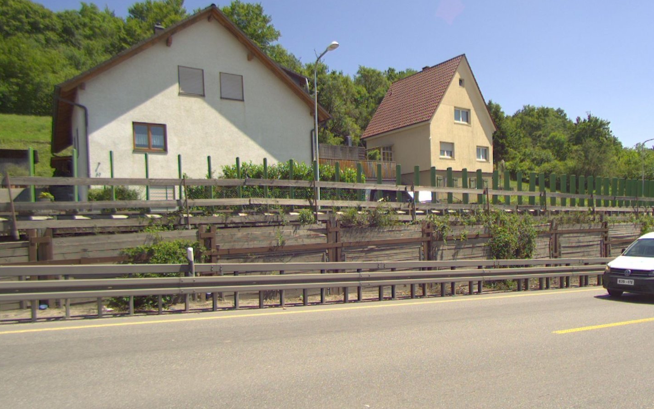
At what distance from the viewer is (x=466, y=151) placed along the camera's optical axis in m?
35.3

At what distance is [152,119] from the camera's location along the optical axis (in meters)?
21.7

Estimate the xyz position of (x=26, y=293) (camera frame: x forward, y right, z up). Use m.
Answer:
(7.63, -4.93, -1.42)

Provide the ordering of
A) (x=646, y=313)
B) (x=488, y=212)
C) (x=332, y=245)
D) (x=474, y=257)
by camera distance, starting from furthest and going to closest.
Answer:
1. (x=488, y=212)
2. (x=474, y=257)
3. (x=332, y=245)
4. (x=646, y=313)

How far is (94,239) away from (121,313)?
5.30ft

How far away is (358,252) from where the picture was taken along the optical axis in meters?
11.6

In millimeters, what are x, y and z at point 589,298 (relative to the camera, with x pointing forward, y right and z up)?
(10744, 6531, -2232)

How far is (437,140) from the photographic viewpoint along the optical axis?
3363 centimetres

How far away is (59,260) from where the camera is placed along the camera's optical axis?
8671mm

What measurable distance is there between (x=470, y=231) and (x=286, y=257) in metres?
6.00

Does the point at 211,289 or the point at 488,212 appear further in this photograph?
the point at 488,212

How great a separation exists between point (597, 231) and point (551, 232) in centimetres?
266

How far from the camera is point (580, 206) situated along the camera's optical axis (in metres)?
16.6

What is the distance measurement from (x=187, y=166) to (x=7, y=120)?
28606 millimetres

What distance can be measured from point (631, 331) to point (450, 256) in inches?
216

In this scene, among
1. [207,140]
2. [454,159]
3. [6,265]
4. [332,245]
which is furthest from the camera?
[454,159]

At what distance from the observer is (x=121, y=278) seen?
8275 millimetres

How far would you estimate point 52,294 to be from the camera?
25.7ft

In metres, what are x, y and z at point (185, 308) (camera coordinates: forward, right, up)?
(8.83, -2.74, -1.95)

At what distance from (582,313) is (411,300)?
352 cm

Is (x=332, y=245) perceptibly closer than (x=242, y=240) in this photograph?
No

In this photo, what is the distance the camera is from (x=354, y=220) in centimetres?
1172

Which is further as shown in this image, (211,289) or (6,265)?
(211,289)
